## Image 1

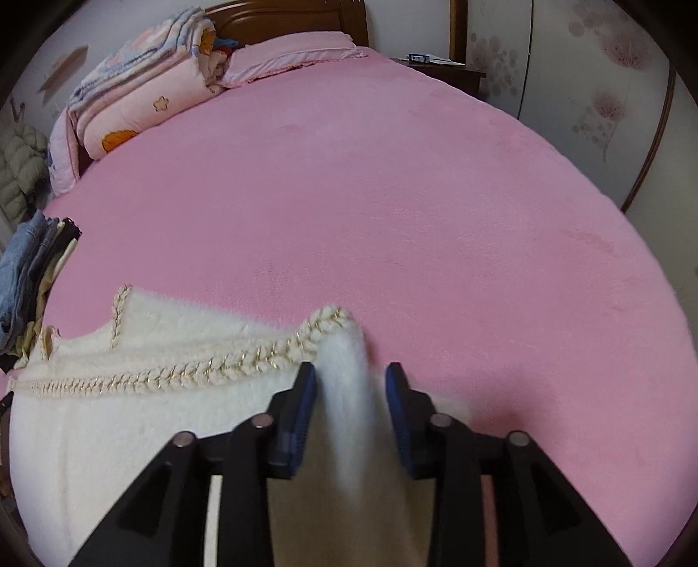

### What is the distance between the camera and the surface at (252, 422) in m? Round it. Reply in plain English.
Roughly 0.07 m.

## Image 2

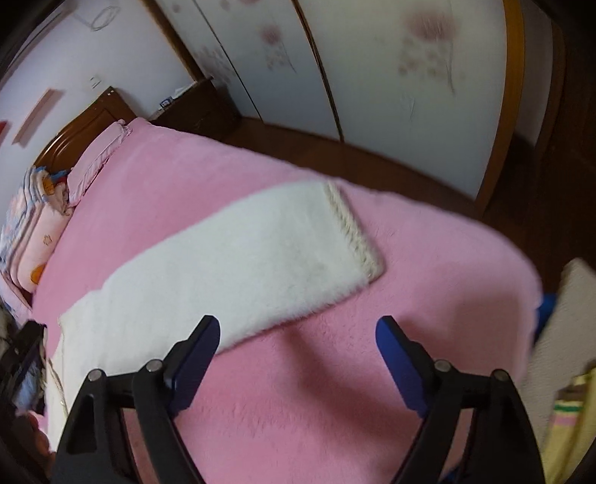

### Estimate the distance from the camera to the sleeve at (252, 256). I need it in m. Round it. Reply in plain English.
0.21 m.

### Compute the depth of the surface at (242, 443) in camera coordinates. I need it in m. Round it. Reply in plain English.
0.13 m, roughly.

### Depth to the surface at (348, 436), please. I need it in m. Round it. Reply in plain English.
0.11 m.

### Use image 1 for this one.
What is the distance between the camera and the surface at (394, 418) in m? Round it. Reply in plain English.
I'd estimate 0.09 m.

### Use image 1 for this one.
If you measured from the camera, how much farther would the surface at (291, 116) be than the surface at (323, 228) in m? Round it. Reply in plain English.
0.17 m more distance.

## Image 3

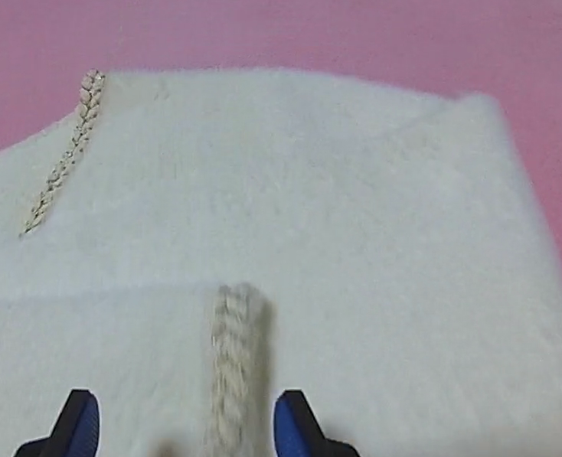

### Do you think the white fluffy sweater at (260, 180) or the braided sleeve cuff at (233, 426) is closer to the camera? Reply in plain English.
The braided sleeve cuff is closest.

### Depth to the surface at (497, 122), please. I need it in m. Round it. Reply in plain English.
Roughly 0.23 m.

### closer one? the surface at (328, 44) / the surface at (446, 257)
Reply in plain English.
That would be the surface at (446, 257).

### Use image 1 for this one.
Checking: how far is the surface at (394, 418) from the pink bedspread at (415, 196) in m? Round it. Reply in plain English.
Roughly 0.18 m in a straight line.

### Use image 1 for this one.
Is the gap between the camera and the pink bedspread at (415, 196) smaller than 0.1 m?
nope

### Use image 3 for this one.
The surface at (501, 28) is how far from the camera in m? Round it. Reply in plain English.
The surface at (501, 28) sits about 0.31 m away.

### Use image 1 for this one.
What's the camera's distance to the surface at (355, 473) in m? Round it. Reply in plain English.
Looks like 0.09 m.

